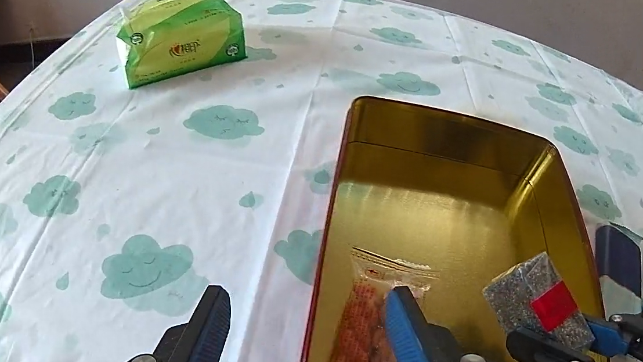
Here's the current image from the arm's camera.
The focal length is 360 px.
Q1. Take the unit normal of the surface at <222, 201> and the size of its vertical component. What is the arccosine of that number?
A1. 0°

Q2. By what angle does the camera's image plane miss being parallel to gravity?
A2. 49°

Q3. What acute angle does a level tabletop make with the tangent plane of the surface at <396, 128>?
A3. 83°

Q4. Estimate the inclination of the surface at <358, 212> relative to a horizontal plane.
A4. 1°

